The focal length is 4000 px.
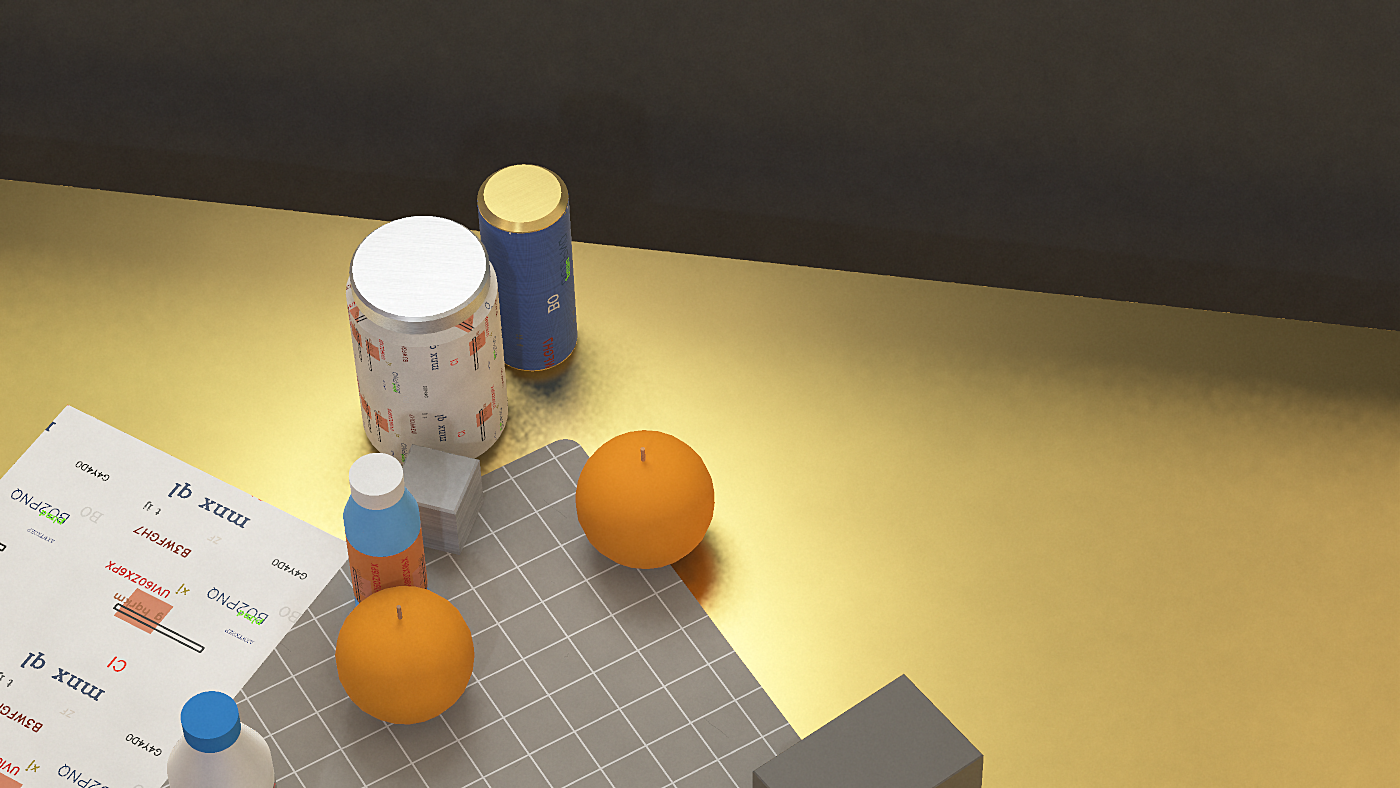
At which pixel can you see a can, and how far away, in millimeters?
(530,263), 2324 millimeters

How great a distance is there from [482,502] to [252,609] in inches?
5.89

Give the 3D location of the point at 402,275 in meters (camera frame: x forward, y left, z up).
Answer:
(2.273, 0.169, 0.067)

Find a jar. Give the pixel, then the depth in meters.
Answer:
(427,338), 2.265 meters

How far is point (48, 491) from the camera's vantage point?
92.66 inches

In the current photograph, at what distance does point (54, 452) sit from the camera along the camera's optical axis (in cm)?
237.2

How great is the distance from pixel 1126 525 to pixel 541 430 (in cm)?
35.0

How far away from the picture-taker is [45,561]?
7.615 ft

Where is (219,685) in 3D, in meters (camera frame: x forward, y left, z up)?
(2.264, 0.272, -0.165)

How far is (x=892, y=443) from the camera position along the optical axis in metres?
2.366

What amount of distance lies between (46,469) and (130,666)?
0.512 feet

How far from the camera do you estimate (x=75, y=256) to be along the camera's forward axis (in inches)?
97.25

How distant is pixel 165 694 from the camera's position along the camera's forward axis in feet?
7.416

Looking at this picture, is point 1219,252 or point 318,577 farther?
point 1219,252

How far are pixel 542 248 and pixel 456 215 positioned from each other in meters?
0.317

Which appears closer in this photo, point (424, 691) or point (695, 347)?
point (424, 691)

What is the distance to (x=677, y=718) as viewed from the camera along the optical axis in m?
2.244

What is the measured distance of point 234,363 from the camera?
241.4 centimetres
